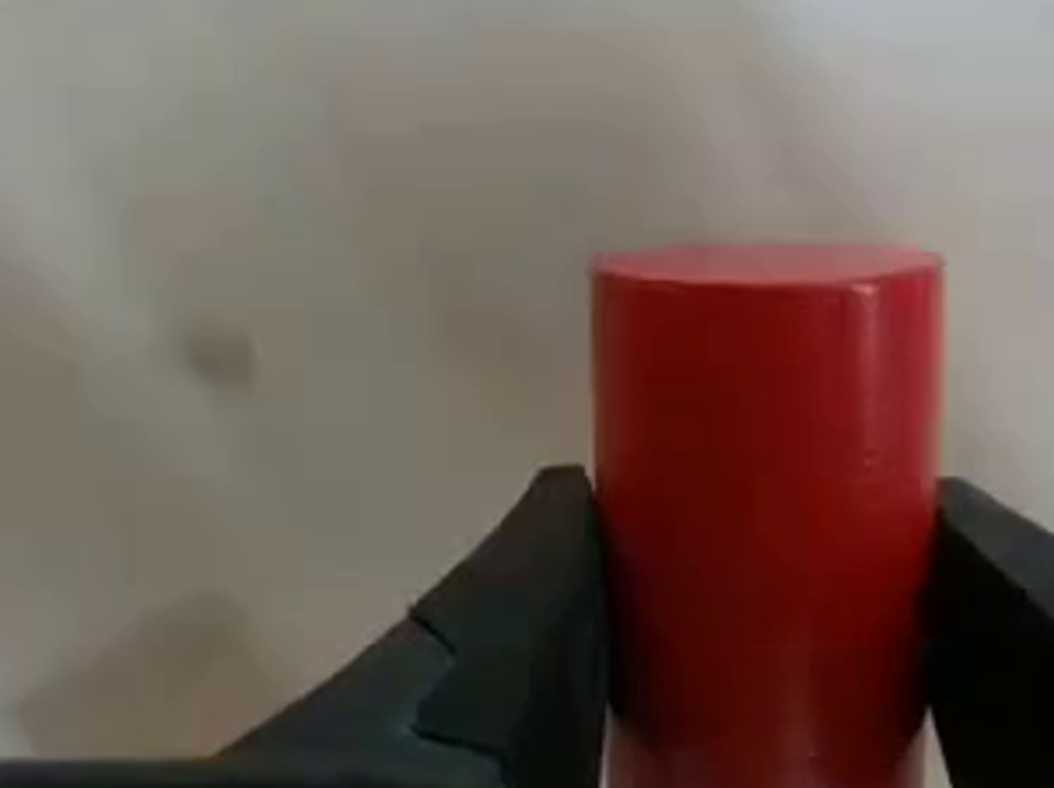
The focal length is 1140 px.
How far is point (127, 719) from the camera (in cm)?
14.6
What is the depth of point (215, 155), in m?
0.126
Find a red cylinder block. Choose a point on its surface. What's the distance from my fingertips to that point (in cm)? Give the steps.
Where the fingertips would meet: pixel (764, 522), depth ≈ 10.9 cm
Red cylinder block: pixel (768, 344), depth ≈ 8.0 cm
Forward = object depth - fingertip depth = 8.0 - 10.9 = -2.9 cm
Right of the fingertips ≈ -0.2 cm
Down from the fingertips ≈ -1.7 cm
Straight-line distance = sqrt(forward^2 + right^2 + down^2) = sqrt((-2.9)^2 + (-0.2)^2 + (-1.7)^2) = 3.4 cm
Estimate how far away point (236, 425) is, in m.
0.134
